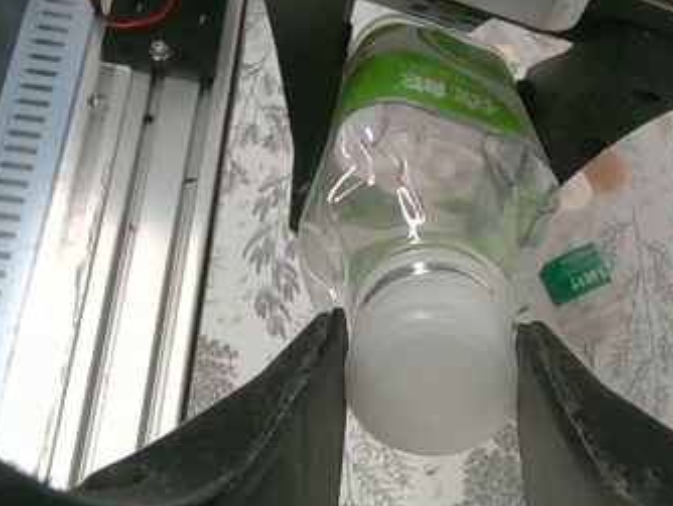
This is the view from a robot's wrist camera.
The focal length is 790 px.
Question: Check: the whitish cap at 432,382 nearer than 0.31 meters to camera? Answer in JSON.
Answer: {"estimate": true}

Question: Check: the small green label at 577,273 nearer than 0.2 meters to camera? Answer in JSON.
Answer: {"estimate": false}

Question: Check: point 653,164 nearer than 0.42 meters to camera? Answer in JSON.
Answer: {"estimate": false}

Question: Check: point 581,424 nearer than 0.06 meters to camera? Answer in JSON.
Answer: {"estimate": false}

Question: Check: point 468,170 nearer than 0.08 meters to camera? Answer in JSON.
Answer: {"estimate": false}

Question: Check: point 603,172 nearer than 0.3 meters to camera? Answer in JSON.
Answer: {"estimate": false}

